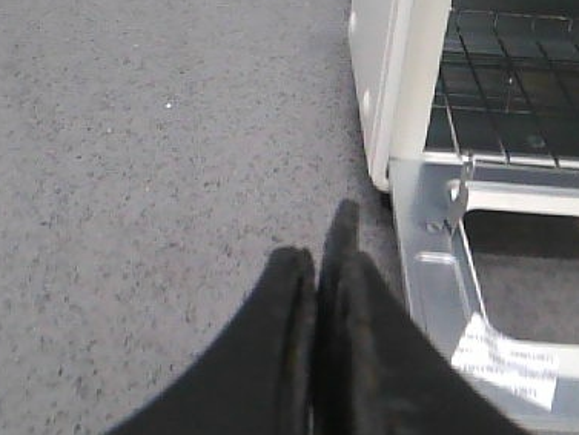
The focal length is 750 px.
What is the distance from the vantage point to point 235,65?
56.8 centimetres

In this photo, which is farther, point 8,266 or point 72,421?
point 8,266

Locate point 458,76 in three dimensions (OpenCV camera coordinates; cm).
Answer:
(11.7, -9.8, 51.1)

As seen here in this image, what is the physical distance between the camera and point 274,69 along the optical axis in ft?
1.856

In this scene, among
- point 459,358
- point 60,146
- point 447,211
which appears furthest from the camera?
point 60,146

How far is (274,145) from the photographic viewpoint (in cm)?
47.5

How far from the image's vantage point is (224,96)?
525 mm

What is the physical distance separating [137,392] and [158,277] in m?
0.068

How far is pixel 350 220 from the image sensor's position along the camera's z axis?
0.134 meters

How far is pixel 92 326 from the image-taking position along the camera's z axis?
13.41 inches

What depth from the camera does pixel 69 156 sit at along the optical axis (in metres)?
0.450

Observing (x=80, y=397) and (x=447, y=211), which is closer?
(x=80, y=397)

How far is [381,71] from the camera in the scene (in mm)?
367

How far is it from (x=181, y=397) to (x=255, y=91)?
47.1cm

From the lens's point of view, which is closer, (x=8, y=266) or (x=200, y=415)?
(x=200, y=415)

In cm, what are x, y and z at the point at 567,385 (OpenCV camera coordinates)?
(10.2, 6.1, 28.1)

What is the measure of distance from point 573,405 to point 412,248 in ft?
0.308

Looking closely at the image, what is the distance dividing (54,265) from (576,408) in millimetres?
239

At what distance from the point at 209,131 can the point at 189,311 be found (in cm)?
16.5

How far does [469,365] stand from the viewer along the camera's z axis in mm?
284

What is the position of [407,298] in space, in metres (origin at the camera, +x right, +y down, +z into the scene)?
(0.049, 0.033, 0.314)

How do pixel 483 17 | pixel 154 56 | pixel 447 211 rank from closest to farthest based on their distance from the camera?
pixel 447 211
pixel 483 17
pixel 154 56

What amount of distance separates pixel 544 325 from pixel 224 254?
0.158 m
